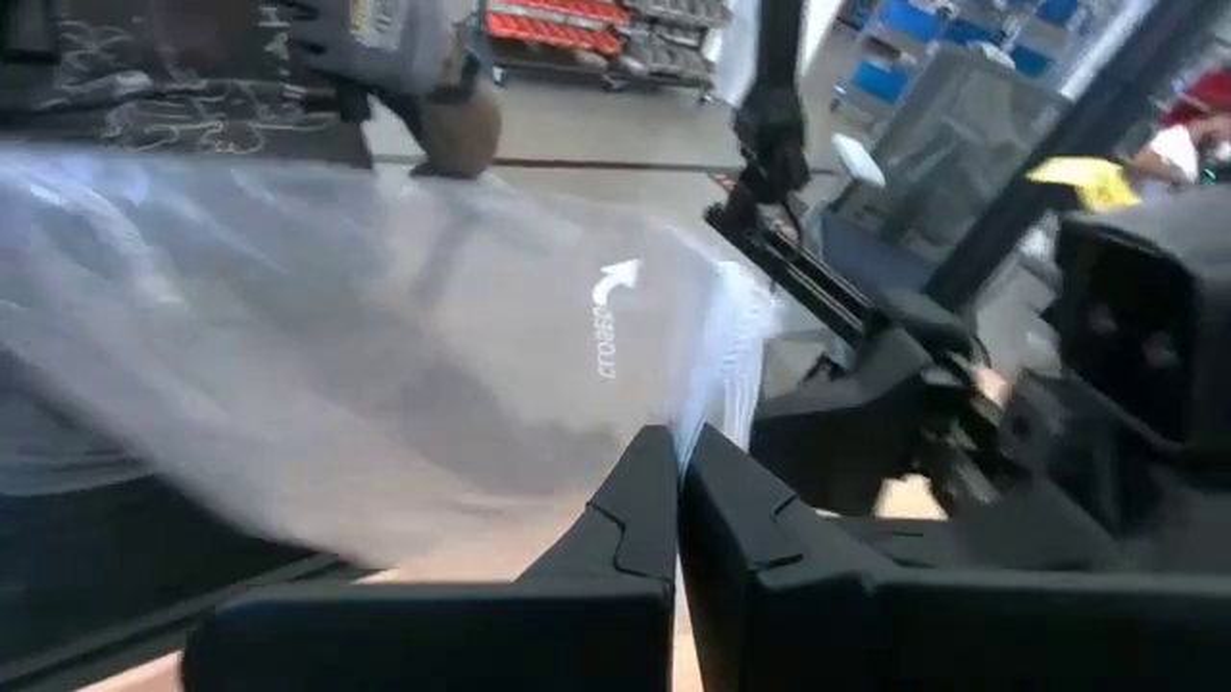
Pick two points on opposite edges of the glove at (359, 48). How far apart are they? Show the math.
Actual span ~ 13.0 cm
Edge pixels: (302, 48), (451, 48)
Span in pixels = 451 - 302 = 149 px
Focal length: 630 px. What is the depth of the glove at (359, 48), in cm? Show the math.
Depth = focal length * actual span / span in pixels = 630 * 13.0 / 149 = 55.0 cm
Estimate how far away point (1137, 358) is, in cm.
14.2
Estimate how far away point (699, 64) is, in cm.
436.8
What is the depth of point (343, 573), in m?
0.300
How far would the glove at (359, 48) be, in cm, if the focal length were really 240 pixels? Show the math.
Depth = focal length * actual span / span in pixels = 240 * 13.0 / 149 = 20.9 cm
